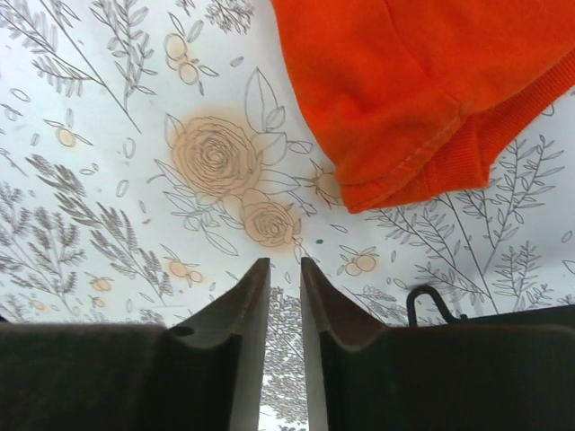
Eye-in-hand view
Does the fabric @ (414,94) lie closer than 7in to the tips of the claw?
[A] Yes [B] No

A

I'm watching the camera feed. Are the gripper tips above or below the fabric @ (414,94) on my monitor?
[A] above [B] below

B

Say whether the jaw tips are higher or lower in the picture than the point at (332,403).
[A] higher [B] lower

A

